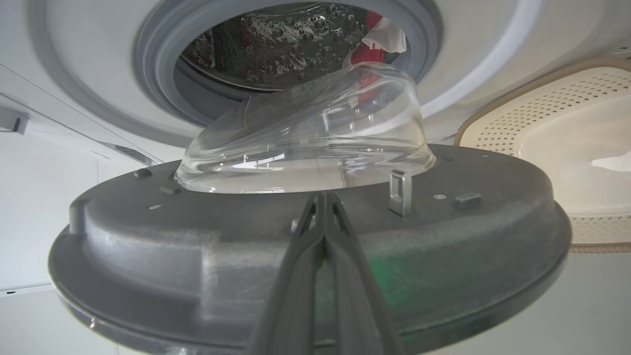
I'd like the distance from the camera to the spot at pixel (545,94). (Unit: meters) About 0.327 m from the camera.
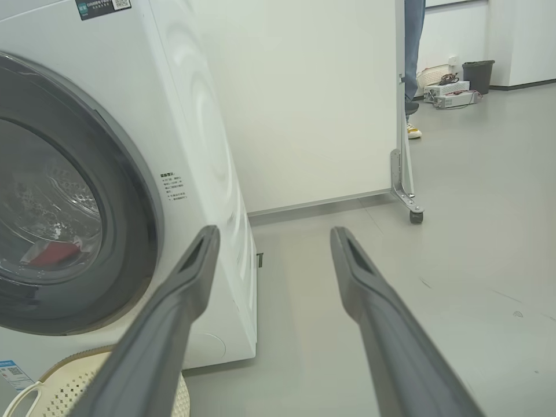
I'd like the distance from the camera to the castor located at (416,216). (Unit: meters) About 1.000 m from the camera.
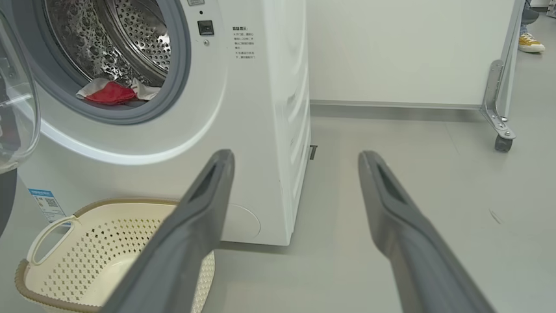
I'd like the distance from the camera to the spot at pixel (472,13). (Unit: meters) About 0.934 m from the camera.
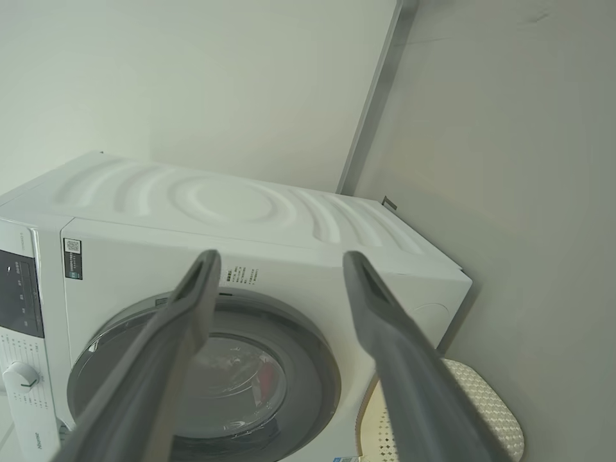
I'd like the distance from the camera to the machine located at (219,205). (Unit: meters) About 0.647 m from the camera.
